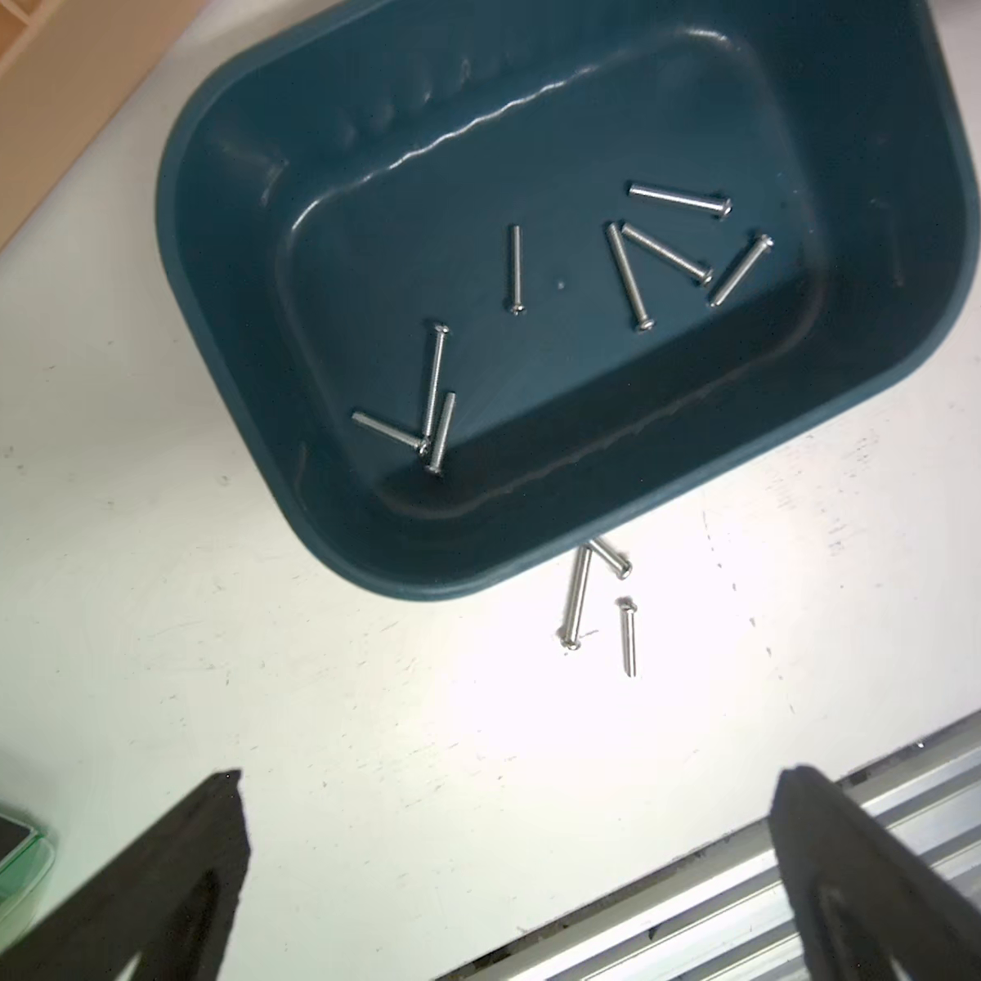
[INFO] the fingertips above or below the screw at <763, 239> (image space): below
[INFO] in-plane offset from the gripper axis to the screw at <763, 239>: 105 mm right, 69 mm up
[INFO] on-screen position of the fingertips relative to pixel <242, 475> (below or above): below
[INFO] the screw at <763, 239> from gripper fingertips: 228 mm
